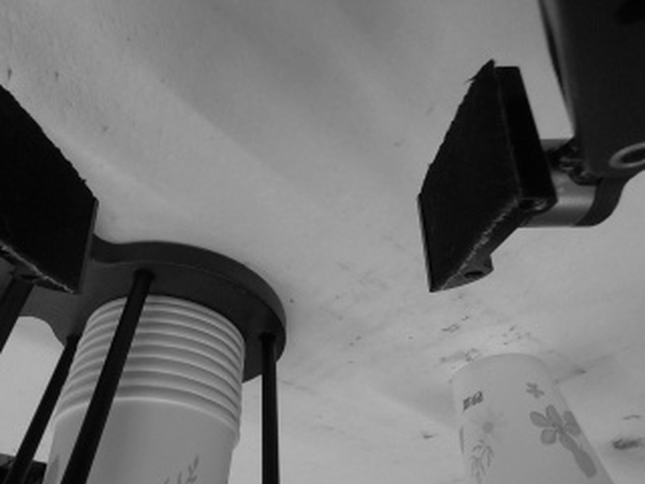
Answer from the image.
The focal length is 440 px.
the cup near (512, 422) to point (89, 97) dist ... 228 mm
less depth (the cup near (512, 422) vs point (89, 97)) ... point (89, 97)
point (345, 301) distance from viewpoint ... 203 mm
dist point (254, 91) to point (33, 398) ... 250 mm
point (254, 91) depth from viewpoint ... 128 mm
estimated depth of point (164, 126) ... 134 mm
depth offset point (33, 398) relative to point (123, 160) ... 117 mm
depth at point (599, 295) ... 208 mm
